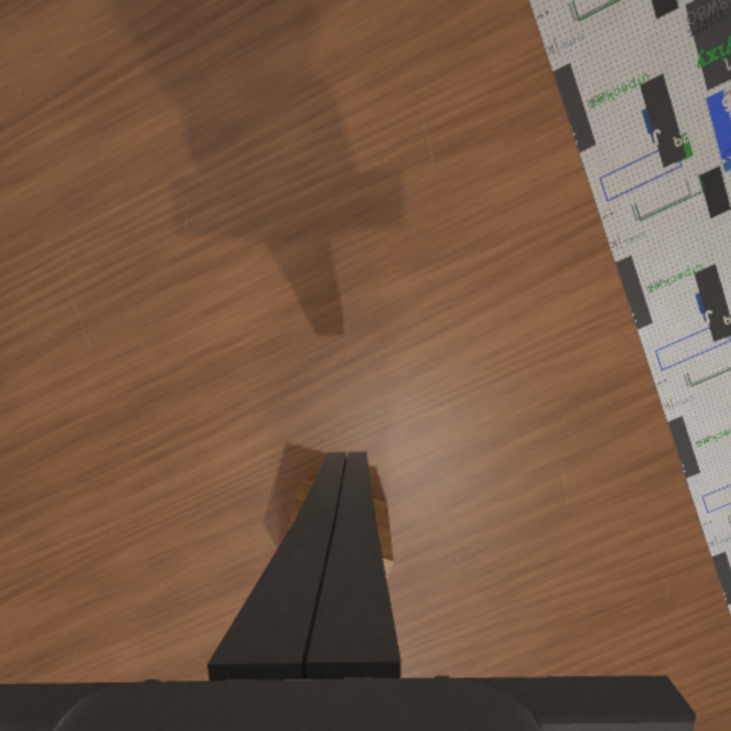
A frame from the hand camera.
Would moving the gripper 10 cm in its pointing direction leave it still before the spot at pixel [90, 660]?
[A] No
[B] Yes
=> [A]
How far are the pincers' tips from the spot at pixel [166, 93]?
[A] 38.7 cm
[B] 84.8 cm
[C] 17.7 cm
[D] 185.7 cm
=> [C]
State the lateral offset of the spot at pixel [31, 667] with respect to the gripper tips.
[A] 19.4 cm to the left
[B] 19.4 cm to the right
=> [A]
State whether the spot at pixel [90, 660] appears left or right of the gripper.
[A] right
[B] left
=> [B]
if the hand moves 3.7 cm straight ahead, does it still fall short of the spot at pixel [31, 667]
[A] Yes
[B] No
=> [A]
